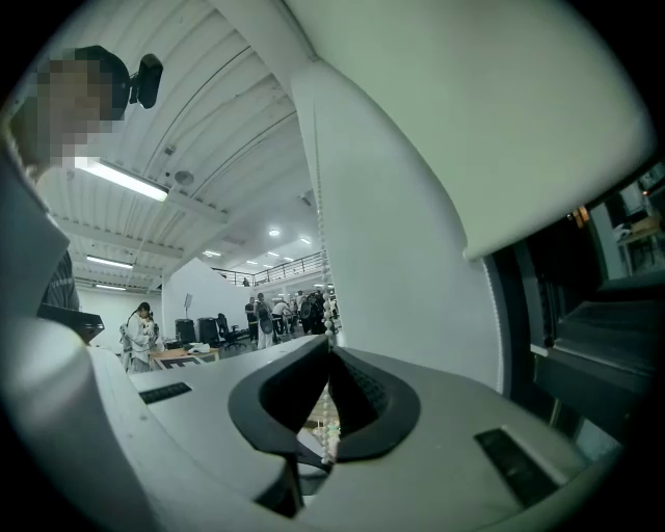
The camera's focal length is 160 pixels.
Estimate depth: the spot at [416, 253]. Along the camera's viewing axis, the spot at [416, 253] is 22 centimetres out.
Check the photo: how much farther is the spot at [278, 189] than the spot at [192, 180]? Seen from the camera, the spot at [278, 189] lies further off than the spot at [192, 180] by about 79 centimetres.
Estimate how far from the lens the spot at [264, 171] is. The camera's distance to the spot at [264, 171] comes out to 160 centimetres.
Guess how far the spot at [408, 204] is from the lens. The estimated depth of the spot at [408, 204] from the camera is 24 centimetres.
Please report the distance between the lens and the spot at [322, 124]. From the lens, the spot at [322, 124] is about 35 centimetres away.
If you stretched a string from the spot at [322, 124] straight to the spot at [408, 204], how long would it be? The distance from the spot at [322, 124] to the spot at [408, 204] is 34 centimetres.
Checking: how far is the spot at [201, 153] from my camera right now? The camera is separated from the spot at [201, 153] by 109 centimetres.
